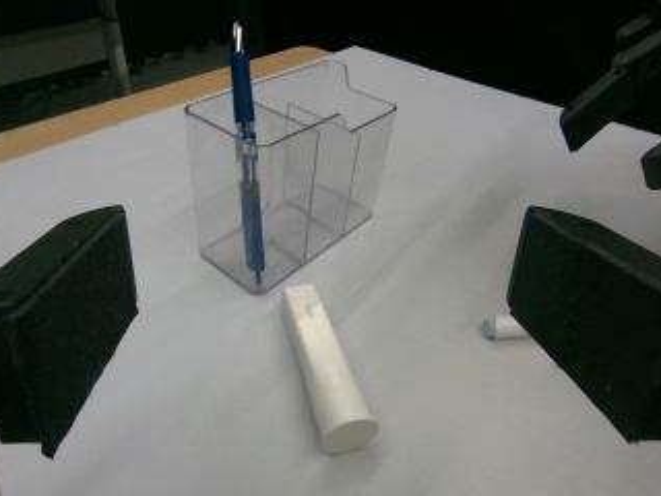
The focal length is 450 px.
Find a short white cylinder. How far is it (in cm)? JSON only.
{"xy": [327, 368], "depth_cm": 21.1}
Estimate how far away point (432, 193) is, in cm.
37.5
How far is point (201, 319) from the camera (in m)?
0.26
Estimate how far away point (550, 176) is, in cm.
40.3
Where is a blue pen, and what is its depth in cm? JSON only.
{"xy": [244, 170], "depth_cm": 22.3}
